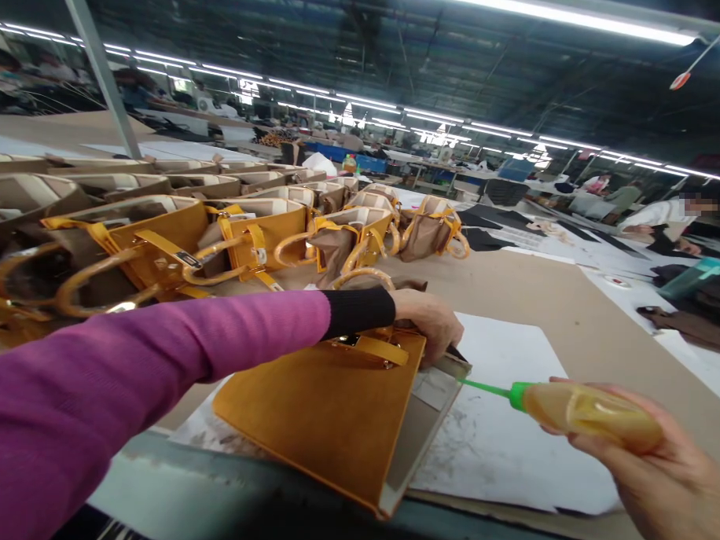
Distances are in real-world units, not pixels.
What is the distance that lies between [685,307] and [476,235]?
891 mm

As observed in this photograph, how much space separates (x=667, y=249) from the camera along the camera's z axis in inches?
56.85

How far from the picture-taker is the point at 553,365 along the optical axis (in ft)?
1.408

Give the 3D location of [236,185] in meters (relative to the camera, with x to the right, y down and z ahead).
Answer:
(-0.304, -0.280, 0.637)

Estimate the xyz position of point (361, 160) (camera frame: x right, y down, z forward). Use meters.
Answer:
(0.031, -2.346, 3.821)

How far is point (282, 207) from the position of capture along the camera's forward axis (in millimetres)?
550

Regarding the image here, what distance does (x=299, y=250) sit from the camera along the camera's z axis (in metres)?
0.613

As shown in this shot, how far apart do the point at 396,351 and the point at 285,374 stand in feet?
0.397

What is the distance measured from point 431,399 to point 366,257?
0.406 metres

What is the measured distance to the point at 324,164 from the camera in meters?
1.426

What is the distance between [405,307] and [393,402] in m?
0.109

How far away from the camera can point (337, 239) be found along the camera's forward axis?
461 mm

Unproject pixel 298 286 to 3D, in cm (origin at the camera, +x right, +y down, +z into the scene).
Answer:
(-12.9, 4.5, 55.7)

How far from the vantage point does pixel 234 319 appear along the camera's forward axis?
0.173 m

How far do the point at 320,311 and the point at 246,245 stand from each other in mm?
340

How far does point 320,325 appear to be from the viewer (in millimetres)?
203

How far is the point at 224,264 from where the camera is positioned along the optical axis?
20.05 inches

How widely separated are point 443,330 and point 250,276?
1.413 ft
